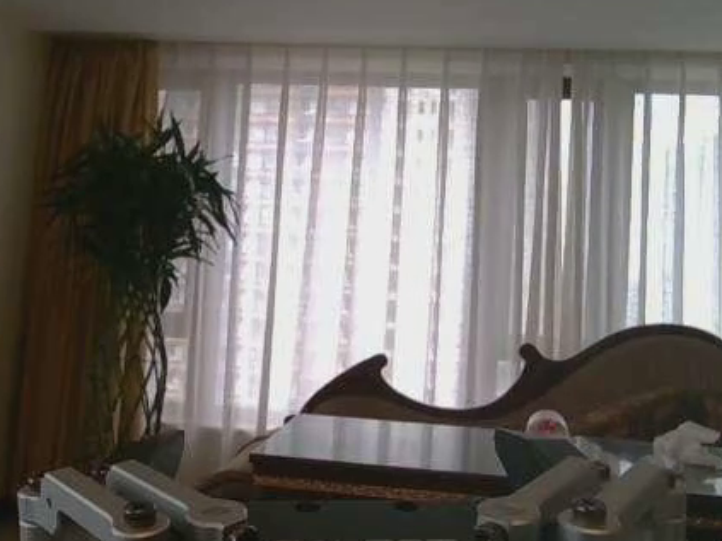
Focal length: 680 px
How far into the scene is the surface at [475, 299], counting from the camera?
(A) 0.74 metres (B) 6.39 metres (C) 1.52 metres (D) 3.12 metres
D
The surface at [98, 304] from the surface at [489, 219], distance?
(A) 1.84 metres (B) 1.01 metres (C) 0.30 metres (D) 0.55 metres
A
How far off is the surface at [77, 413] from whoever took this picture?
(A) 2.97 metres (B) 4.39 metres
A
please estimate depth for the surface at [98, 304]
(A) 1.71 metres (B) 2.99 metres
B
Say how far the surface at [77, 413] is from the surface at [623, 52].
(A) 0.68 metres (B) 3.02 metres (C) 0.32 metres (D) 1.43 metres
B
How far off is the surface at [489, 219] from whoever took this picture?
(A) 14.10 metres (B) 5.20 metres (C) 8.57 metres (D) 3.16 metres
D
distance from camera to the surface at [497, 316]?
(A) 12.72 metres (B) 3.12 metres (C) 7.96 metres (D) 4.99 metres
B
